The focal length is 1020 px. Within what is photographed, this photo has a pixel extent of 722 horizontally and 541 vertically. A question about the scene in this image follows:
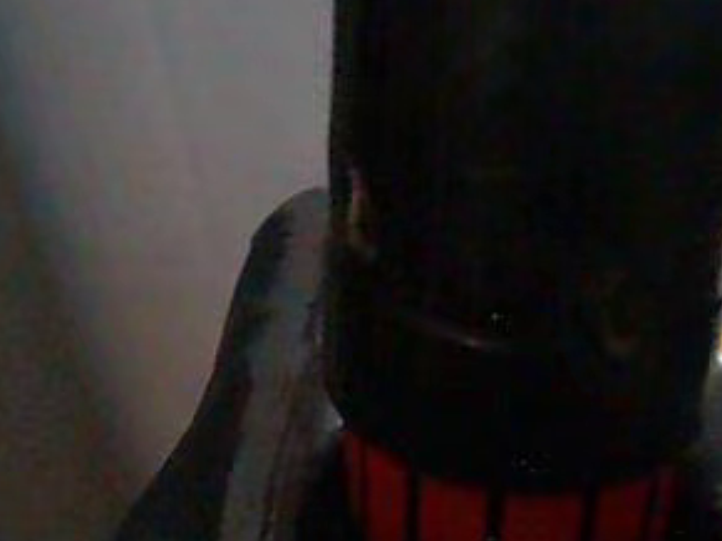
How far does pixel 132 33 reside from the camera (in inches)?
26.50

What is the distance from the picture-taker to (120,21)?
0.670 metres

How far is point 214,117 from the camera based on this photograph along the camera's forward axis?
0.695 m

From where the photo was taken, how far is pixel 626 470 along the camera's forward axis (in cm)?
5.8

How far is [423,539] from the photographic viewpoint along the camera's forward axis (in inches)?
2.37

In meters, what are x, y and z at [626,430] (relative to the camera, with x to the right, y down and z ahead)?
(0.015, 0.009, 0.057)

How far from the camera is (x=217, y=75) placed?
677mm

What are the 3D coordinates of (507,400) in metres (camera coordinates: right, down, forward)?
(0.008, 0.007, 0.055)

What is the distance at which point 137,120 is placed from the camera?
70.8cm

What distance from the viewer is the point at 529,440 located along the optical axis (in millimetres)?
56

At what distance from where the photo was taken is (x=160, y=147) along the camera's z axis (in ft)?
2.349
